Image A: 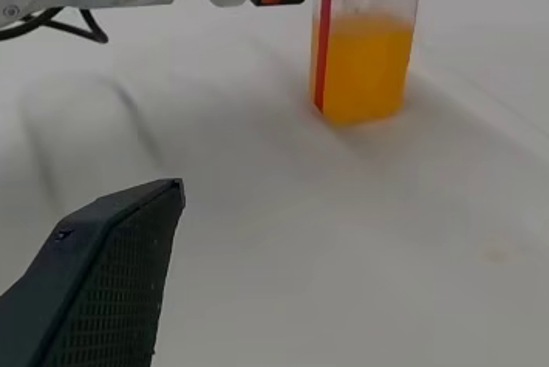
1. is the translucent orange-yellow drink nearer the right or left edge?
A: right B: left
A
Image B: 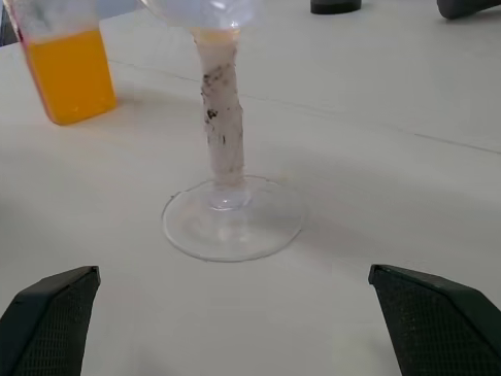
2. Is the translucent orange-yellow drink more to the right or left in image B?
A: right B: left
B
